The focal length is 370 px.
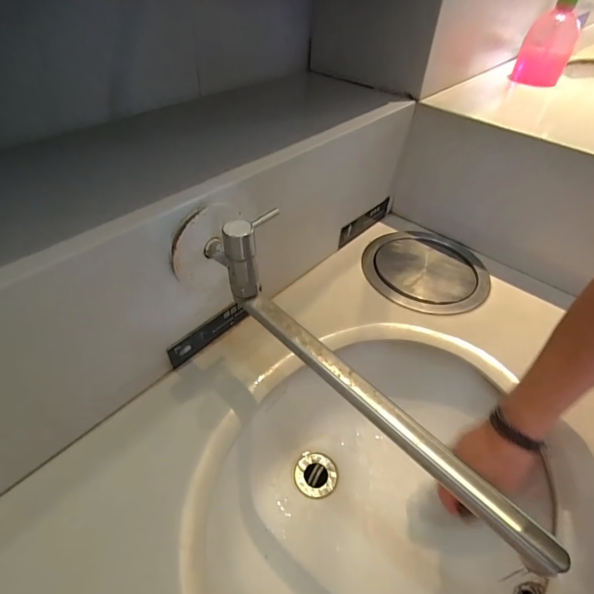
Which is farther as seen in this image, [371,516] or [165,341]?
[371,516]

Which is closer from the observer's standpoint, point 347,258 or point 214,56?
point 214,56

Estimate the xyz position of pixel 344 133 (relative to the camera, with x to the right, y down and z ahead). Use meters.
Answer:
(0.062, -0.208, 0.482)

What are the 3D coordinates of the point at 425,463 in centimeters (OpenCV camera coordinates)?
(10.0, 13.0, 28.7)

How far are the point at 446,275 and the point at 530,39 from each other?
481 mm

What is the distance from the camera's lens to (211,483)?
399mm

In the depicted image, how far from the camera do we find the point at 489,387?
466 millimetres

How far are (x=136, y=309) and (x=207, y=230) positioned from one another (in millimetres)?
110

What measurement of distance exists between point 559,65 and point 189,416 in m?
0.840

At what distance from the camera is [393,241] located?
0.644 m

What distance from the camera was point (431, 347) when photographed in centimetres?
49.7

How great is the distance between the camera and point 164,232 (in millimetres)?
346

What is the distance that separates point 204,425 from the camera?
421mm

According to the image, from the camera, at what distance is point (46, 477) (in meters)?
0.360

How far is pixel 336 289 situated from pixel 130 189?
335 millimetres

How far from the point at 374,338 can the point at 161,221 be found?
30.8cm

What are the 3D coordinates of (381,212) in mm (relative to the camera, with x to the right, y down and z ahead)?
(152, -151, 674)

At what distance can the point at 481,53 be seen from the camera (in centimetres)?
105.7

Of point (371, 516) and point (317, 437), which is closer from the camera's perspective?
point (371, 516)

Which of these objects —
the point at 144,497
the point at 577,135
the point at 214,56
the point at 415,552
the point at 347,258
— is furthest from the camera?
the point at 577,135

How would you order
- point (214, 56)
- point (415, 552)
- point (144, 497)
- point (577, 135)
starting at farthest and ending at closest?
point (577, 135) → point (214, 56) → point (415, 552) → point (144, 497)

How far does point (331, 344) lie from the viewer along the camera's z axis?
500mm

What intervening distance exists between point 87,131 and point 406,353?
0.495m
